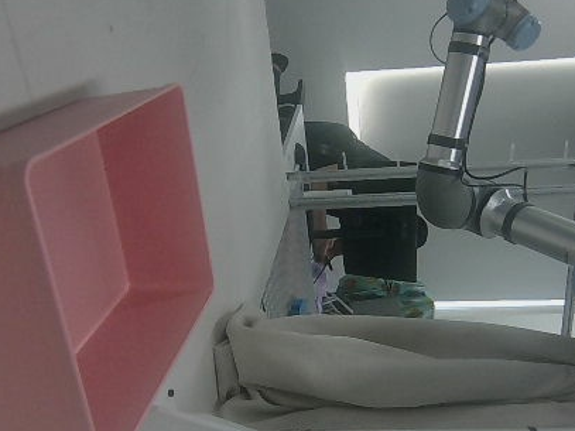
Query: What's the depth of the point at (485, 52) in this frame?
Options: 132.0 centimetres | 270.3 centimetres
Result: 132.0 centimetres
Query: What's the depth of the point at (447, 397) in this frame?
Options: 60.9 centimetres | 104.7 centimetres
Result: 104.7 centimetres
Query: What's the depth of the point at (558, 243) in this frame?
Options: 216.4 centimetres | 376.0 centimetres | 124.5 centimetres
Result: 124.5 centimetres
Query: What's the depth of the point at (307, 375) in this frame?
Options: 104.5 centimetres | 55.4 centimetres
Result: 104.5 centimetres
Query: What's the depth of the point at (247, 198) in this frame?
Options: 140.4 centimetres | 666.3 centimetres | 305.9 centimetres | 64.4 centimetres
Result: 140.4 centimetres
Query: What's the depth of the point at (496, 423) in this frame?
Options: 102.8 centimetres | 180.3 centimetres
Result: 102.8 centimetres
